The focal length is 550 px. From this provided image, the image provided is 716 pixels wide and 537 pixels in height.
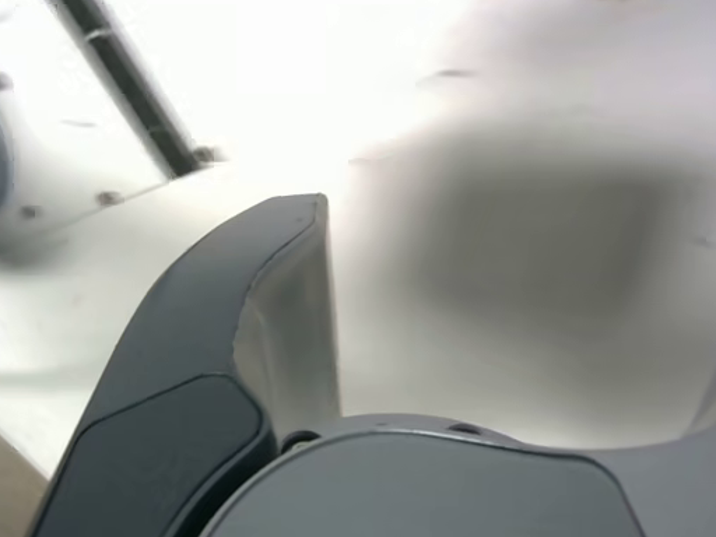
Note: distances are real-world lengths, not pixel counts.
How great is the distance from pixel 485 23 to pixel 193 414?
173 mm

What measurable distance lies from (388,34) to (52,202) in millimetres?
189

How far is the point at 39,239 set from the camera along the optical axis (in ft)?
0.935

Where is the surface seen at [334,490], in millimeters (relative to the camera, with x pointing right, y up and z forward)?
(-2, -23, 57)

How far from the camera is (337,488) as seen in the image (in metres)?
0.057

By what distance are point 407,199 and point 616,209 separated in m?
0.083

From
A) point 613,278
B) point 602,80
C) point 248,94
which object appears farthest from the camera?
point 613,278

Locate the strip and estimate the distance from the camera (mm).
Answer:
(109, 48), 215 mm

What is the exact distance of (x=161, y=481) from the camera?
0.202 ft

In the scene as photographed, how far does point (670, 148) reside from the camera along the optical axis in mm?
206

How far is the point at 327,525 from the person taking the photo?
5.5 cm

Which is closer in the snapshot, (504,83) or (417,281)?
(504,83)

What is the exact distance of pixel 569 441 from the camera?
0.309m

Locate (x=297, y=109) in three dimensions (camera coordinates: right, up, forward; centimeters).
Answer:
(-2.5, 6.5, 21.9)

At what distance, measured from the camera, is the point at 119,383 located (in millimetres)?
74

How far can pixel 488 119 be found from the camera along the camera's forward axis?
0.687 feet

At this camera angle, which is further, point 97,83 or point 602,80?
point 97,83

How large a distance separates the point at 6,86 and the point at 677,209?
290 mm
